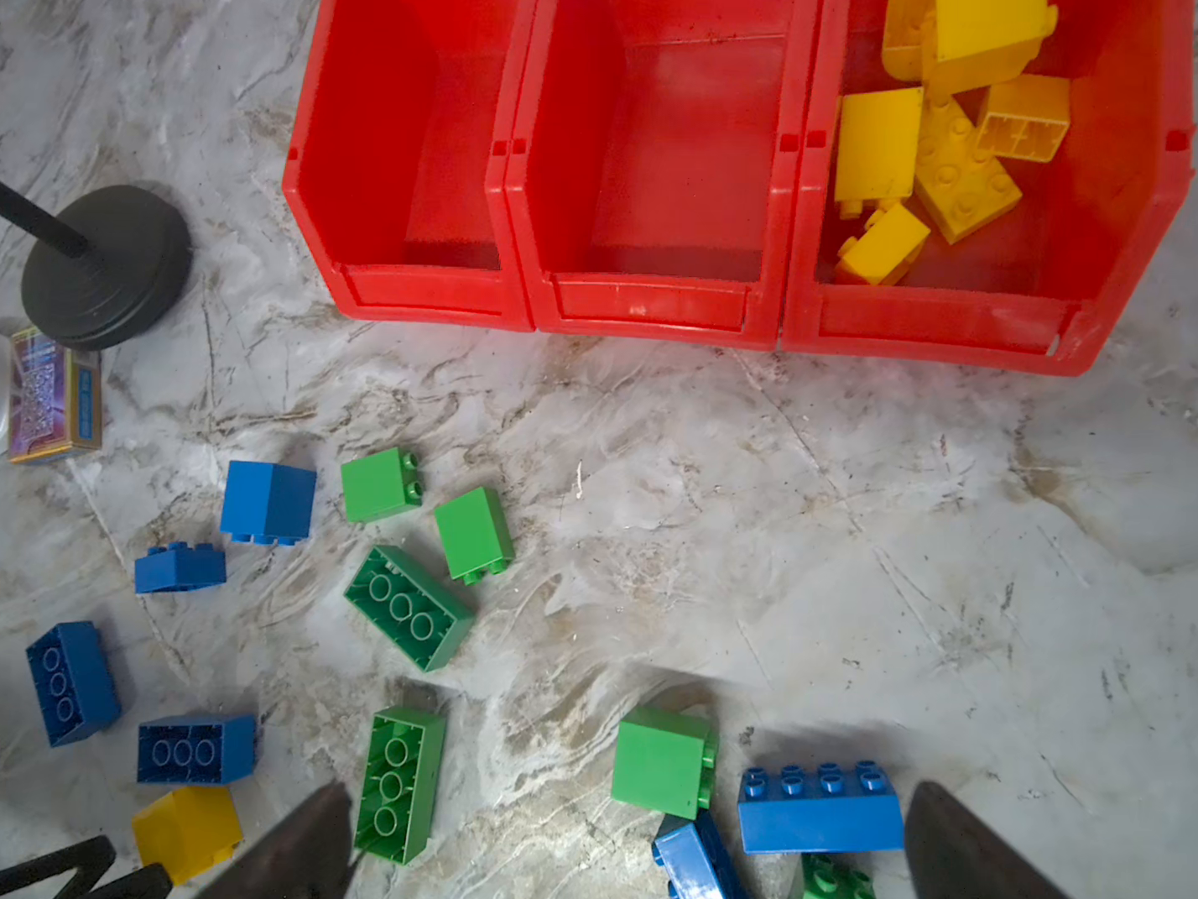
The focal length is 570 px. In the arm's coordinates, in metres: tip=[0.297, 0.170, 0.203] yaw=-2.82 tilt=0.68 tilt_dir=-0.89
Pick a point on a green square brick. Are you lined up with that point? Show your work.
Green square brick: pixel (667, 748)
Going straight down, the gripper lands at: (732, 669)
Gap right in the image ≈ -0.026 m
Gap up in the image ≈ -0.028 m
Image right, in the arm's axes = (cos(yaw), sin(yaw)) = (cos(-2.82), sin(-2.82)) = (-0.949, -0.316)
Image up, in the arm's axes = (-sin(yaw), cos(yaw)) = (0.316, -0.949)
Move = gap right × image right + gap up × image up = -0.026 × (-0.949, -0.316) + (-0.028) × (0.316, -0.949) = (0.016, 0.035) m
Target = tip + move = (0.297, 0.170) + (0.016, 0.035) = (0.313, 0.205) m
Length of the move = √(0.016² + 0.035²) = 0.038 m
Lined up (within 0.02 m)? 0.038 ≥ 0.02, so no
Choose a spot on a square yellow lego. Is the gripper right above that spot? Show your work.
Square yellow lego: pixel (873, 258)
Going straight down, the gripper lands at: (732, 669)
Gap right in the image ≈ 0.070 m
Gap up in the image ≈ 0.166 m
Image right, in the arm's axes = (cos(yaw), sin(yaw)) = (cos(-2.82), sin(-2.82)) = (-0.949, -0.316)
Image up, in the arm's axes = (-sin(yaw), cos(yaw)) = (0.316, -0.949)
Move = gap right × image right + gap up × image up = 0.070 × (-0.949, -0.316) + 0.166 × (0.316, -0.949) = (-0.014, -0.180) m
Target = tip + move = (0.297, 0.170) + (-0.014, -0.180) = (0.283, -0.010) m
Length of the move = √((-0.014)² + (-0.180)²) = 0.181 m
Lined up (within 0.02 m)? 0.181 ≥ 0.02, so no
